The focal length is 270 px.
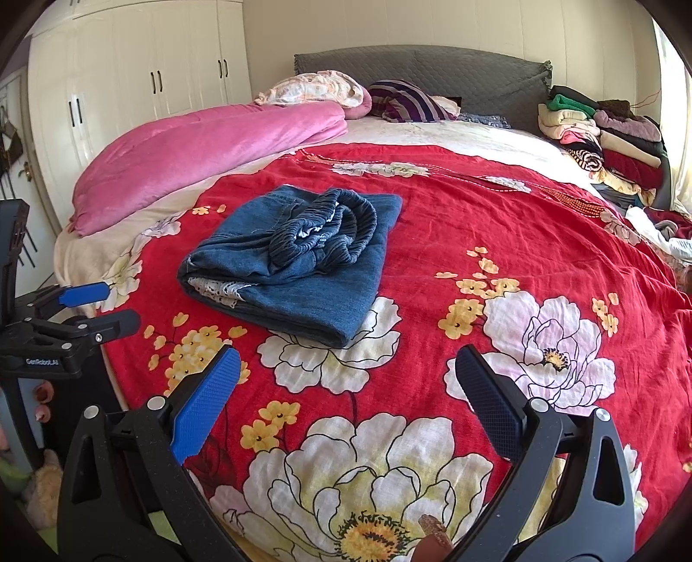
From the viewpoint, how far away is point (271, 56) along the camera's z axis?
199.7 cm

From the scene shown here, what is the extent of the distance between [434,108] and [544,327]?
1570 millimetres

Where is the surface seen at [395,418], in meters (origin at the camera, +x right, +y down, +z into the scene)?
(0.031, 0.089, 0.149)

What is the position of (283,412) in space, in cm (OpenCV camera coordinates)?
(-4.2, 9.2, 16.1)

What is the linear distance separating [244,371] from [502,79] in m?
2.211

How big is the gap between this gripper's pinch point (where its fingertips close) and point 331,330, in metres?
0.056

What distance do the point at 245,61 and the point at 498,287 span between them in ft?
10.811

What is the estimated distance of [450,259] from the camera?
264 millimetres

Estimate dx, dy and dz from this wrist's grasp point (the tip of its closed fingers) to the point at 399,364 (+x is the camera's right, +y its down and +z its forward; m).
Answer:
(0.037, 0.026, 0.050)

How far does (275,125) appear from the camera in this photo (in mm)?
754

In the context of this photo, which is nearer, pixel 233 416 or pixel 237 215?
pixel 233 416

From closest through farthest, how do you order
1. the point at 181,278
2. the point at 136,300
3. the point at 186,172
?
the point at 181,278, the point at 136,300, the point at 186,172

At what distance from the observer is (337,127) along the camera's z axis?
3.106ft

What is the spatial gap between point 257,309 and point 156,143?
28.97 inches

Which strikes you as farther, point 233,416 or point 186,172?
point 186,172

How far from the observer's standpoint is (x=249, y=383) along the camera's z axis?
0.587 ft

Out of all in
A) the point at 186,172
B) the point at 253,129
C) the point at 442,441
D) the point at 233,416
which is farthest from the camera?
the point at 253,129

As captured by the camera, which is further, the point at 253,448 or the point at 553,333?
the point at 553,333

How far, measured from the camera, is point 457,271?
10.00 inches

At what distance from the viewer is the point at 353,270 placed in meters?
0.237

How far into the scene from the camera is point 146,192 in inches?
21.42

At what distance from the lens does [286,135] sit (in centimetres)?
78.4

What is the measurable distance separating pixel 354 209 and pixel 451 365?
17.7 centimetres

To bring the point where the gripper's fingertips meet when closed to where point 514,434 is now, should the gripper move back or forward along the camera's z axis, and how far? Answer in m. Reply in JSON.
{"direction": "back", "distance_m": 0.072}

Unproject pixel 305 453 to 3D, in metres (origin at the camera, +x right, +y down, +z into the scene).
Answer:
(-0.025, 0.109, 0.136)

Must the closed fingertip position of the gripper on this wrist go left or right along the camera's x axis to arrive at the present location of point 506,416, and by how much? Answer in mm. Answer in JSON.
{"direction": "right", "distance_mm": 49}

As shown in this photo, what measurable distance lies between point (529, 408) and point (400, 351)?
12.7 cm
